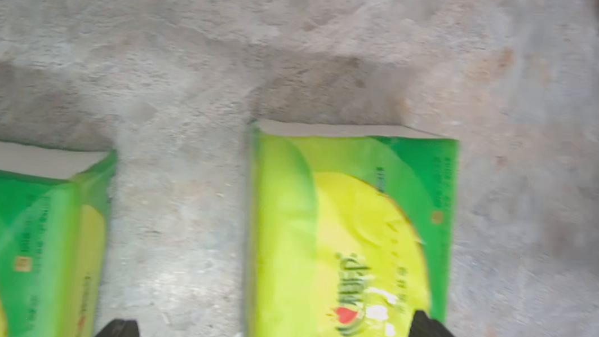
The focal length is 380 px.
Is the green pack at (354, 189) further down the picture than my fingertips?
no
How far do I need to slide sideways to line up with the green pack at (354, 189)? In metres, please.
0.034 right
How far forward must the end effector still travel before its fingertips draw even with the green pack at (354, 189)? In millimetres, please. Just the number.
74
